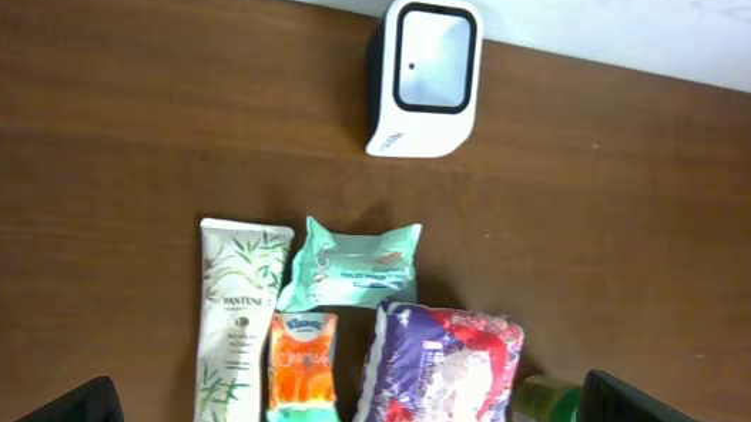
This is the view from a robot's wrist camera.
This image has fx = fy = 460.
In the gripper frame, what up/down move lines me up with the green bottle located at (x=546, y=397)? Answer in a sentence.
The gripper's vertical error to the green bottle located at (x=546, y=397), expressed in its own frame, is 24.1cm down.
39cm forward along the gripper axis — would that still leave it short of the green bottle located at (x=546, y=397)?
no
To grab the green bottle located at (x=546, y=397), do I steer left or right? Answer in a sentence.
Compared with the jaws, the green bottle located at (x=546, y=397) is off to the right.
